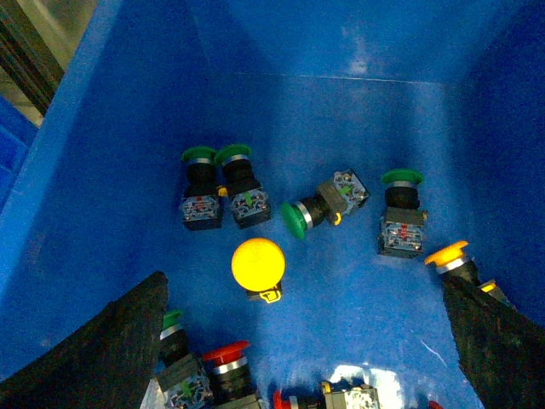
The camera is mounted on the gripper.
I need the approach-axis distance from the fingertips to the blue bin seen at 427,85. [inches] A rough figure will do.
13
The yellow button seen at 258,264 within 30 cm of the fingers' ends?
yes
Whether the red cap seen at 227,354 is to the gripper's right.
no
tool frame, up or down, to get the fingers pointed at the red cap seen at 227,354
down
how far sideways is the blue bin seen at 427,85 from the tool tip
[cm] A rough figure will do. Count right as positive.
+18
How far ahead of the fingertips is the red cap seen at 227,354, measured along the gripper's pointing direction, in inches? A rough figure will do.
4
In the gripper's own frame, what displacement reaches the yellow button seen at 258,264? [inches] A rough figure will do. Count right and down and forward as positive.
(-1, +3, +4)
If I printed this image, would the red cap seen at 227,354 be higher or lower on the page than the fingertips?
lower
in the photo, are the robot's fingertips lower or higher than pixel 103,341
higher
